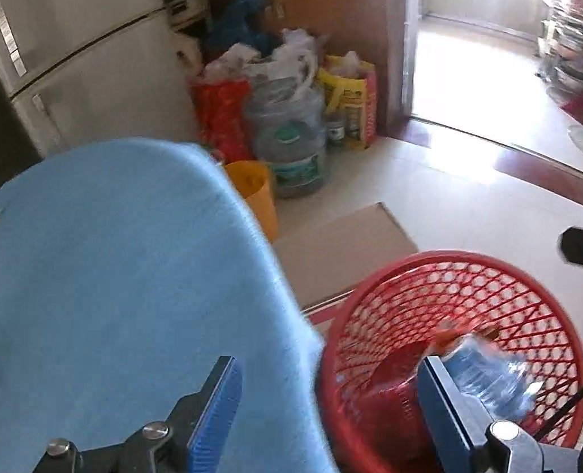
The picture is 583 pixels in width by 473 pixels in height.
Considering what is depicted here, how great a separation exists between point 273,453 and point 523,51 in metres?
3.563

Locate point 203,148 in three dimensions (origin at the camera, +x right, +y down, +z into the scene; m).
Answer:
(-0.318, -0.316, 1.195)

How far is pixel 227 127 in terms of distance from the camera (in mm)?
1140

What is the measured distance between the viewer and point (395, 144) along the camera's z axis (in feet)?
4.528

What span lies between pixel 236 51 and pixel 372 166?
2.256 ft

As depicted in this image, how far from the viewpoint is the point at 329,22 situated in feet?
3.841

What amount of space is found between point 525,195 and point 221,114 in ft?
3.728

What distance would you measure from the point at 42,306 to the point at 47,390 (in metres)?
0.098

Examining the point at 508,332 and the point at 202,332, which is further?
the point at 508,332

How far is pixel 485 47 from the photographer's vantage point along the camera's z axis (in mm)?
2344

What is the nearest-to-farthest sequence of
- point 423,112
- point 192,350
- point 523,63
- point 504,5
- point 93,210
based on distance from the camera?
point 192,350 < point 93,210 < point 423,112 < point 523,63 < point 504,5

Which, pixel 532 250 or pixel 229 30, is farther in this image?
pixel 229 30

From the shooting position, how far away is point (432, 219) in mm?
1072

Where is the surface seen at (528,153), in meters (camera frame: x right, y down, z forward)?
(1.051, -0.406, 1.275)

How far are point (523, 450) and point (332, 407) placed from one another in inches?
7.70

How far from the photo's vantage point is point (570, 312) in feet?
2.427

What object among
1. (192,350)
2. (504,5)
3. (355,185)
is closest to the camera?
(192,350)

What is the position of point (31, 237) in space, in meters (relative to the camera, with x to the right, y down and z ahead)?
(-0.351, -0.009, 0.370)

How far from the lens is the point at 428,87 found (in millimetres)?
1757

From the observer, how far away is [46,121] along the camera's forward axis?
26.34 inches

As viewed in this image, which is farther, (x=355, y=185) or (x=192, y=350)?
(x=355, y=185)

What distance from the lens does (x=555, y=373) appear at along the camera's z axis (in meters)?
0.239

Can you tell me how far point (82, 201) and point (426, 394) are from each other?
0.444 meters
